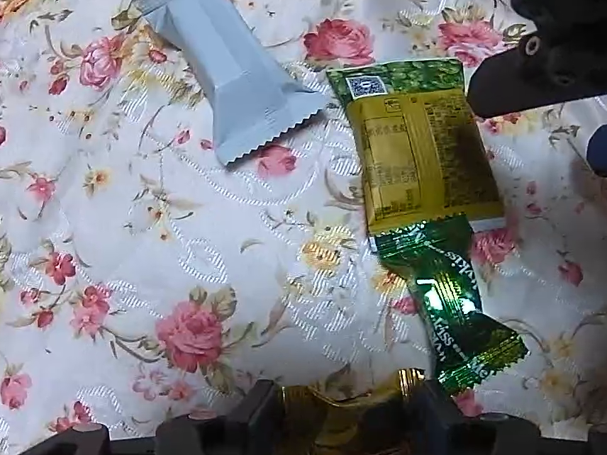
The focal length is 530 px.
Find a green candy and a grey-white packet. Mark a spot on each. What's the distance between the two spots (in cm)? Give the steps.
Green candy: pixel (455, 311), depth ~ 17.0 cm
Grey-white packet: pixel (235, 74), depth ~ 16.5 cm
Difference in the image plane ~ 10.7 cm
Depth difference = 17.0 - 16.5 = 0.5 cm
Distance = sqrt(difference in the image plane**2 + depth difference**2) = sqrt(10.7**2 + 0.5**2) = 10.7 cm
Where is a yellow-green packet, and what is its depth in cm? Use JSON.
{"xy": [420, 148], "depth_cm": 17.7}
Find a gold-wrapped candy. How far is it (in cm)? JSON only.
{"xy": [338, 431], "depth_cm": 16.4}
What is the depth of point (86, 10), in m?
0.19
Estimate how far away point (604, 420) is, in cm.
17.4
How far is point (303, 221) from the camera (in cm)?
17.8
